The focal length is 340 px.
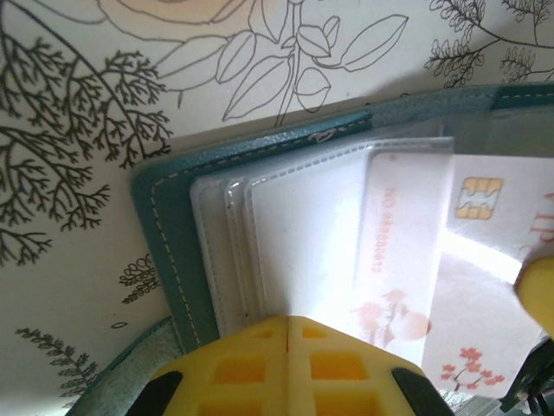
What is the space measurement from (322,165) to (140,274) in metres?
0.047

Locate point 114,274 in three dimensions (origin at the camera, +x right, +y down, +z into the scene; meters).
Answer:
(-0.035, 0.014, 0.072)

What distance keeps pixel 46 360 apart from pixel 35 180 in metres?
0.042

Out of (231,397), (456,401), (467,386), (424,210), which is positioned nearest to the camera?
(231,397)

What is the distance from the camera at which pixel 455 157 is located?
0.078 metres

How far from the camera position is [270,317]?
8.8 centimetres

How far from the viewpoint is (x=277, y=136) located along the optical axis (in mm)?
72

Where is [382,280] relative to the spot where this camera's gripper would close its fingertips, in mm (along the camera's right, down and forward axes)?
(27, -14, 1)

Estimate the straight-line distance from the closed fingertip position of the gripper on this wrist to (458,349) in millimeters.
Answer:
56

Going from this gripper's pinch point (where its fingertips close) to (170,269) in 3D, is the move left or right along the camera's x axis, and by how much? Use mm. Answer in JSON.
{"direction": "left", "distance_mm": 25}

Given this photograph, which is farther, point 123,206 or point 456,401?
point 456,401

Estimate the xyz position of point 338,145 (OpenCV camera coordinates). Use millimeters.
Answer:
(13, -14, 76)

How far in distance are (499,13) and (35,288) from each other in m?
0.133

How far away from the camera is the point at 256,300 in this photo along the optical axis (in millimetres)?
82

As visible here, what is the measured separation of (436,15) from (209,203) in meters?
0.072

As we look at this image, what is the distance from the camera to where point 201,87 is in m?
0.063

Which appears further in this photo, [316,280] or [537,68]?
[537,68]

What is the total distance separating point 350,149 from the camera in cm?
7.6

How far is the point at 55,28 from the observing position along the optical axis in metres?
0.049

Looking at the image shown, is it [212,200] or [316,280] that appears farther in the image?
[316,280]

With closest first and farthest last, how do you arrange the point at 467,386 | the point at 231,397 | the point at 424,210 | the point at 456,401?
the point at 231,397
the point at 424,210
the point at 467,386
the point at 456,401

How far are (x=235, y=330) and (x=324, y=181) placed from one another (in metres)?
0.044

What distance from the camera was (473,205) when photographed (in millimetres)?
82

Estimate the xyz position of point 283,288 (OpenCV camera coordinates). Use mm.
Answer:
(1, 20, 83)

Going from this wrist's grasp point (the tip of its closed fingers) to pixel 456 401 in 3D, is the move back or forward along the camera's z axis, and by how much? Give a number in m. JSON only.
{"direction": "forward", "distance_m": 0.166}

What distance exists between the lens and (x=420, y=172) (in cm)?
7.9

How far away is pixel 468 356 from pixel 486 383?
1.5 cm
